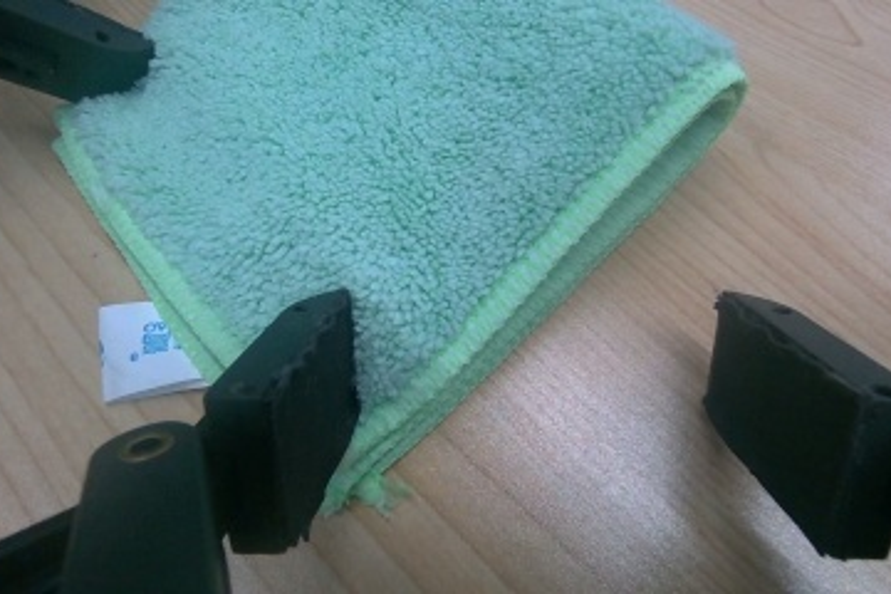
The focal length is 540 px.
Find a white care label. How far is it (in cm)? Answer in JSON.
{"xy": [147, 365], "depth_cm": 10.7}
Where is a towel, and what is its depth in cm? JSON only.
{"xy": [412, 152], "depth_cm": 10.0}
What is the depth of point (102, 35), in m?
0.12
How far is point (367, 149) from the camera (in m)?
0.10
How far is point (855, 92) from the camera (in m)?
0.14
